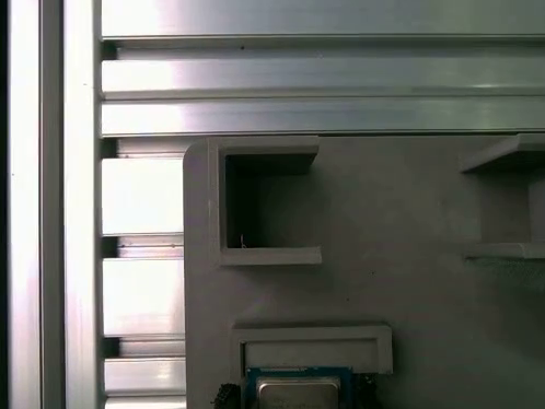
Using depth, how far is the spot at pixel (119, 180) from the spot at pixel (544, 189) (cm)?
16.2cm
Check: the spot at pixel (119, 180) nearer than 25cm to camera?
yep
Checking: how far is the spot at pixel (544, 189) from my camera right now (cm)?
15.9cm
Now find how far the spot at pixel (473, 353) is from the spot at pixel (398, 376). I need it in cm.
3.0cm
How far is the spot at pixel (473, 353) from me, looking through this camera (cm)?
16.5cm
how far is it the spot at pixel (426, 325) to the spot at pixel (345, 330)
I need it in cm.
3.5cm
